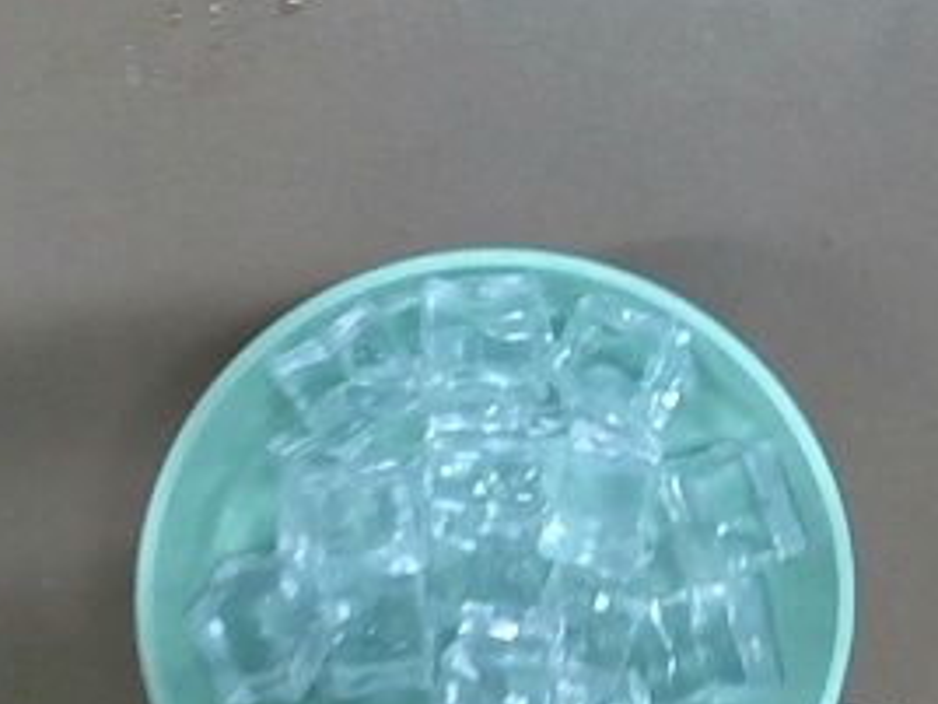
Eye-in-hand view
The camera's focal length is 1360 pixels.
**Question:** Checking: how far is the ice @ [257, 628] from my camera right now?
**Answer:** 27.1 cm

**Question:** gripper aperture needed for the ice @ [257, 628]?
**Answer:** 2.3 cm

